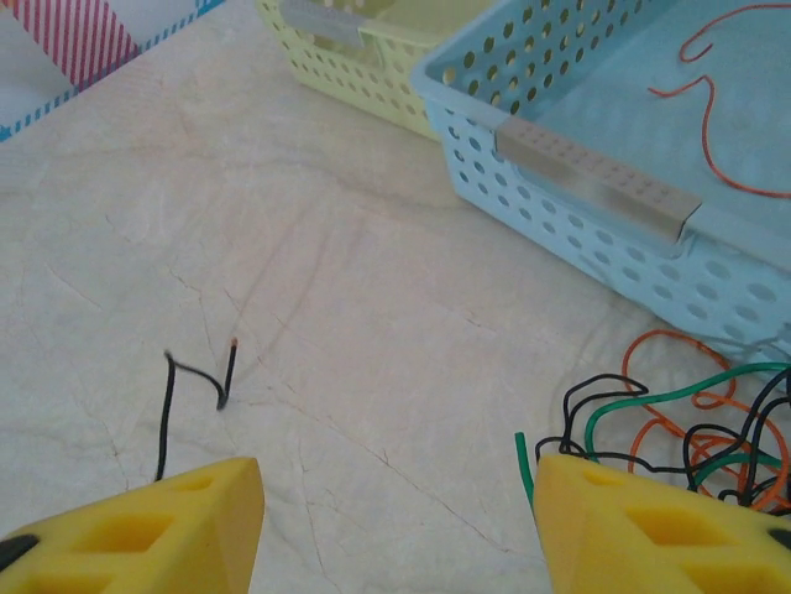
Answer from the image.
Looking at this image, which object is farther from the gripper's fingertips: the grey handle strip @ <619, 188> or the green basket @ <355, 50>? The green basket
As seen in this image, should the gripper go down or up to line up with the blue basket @ <561, 145>? Up
Does the blue basket @ <561, 145> have to shift right or left so it's in the horizontal middle of the photo? Left
